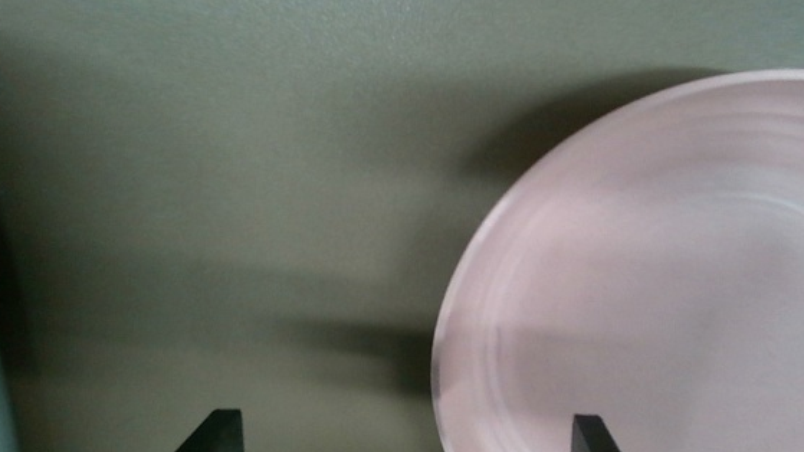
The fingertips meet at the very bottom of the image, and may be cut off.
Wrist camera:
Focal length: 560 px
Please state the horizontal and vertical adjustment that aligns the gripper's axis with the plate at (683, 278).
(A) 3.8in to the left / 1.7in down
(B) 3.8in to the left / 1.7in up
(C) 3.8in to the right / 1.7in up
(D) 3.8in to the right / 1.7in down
C
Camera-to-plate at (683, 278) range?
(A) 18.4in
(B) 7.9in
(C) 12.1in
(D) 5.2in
B
